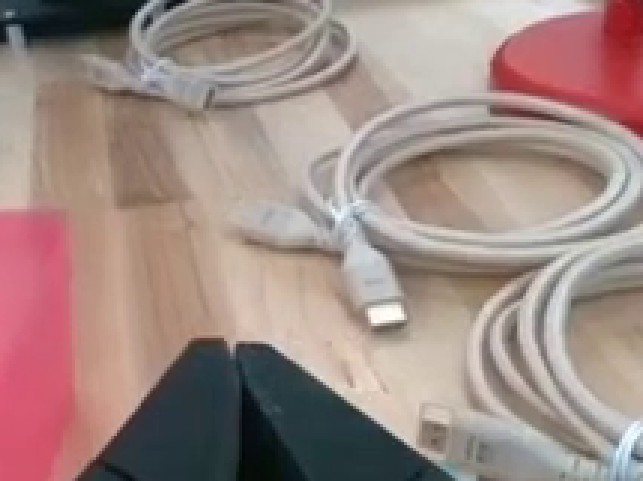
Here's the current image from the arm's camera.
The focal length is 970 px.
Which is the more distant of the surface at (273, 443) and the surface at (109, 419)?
the surface at (109, 419)
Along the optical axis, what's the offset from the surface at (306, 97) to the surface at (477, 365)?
-222 millimeters
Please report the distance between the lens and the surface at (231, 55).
639 millimeters
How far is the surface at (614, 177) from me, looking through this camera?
438 millimeters
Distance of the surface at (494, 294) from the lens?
388 millimeters
